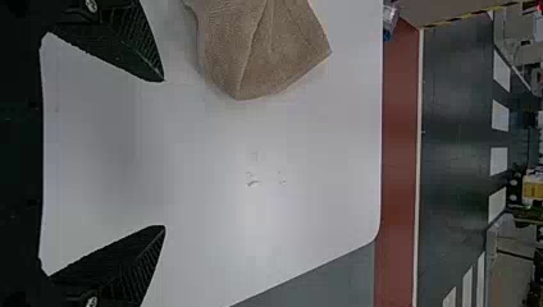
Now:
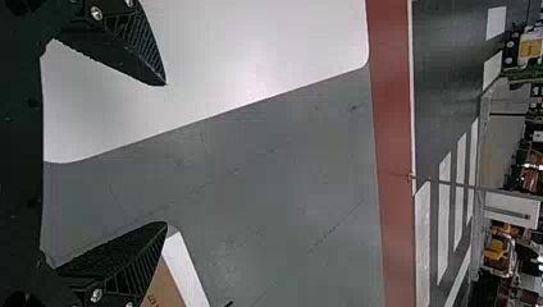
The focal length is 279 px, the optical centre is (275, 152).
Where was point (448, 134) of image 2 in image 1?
[454, 267]
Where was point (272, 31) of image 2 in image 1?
[275, 213]
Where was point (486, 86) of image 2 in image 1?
[491, 220]
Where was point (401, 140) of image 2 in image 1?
[402, 267]
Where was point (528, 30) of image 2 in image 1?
[529, 172]
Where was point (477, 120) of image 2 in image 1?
[483, 255]
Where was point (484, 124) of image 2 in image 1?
[491, 260]
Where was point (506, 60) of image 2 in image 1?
[510, 197]
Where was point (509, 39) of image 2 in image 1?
[511, 177]
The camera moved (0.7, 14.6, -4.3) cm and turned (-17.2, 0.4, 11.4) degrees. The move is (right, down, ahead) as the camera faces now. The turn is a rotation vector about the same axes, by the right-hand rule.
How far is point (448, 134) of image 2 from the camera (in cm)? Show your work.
Same point in image 1: (454, 267)
Lens distortion: small
Corrected for the turn = (454, 267) rotated by (17.2, -0.4, -11.4) degrees = (452, 143)
Shift in y = 143 − 134 = 9 px, too small to triangulate
Estimated depth ≈ 414.9 cm
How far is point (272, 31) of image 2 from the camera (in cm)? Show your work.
Same point in image 1: (275, 213)
Lens distortion: small
Corrected for the turn = (275, 213) rotated by (17.2, -0.4, -11.4) degrees = (277, 128)
Shift in y = 128 − 31 = 97 px
Pixels from centre = 128 − 152 = -24 px
Depth = (focal length × move down − pixels from centre × move ahead) / shift = (279 × 14.6 − (-24) × (-4.3)) / 97 = (4073.4 − 103.2) / 97 = 3970.2 / 97 = 40.9 cm
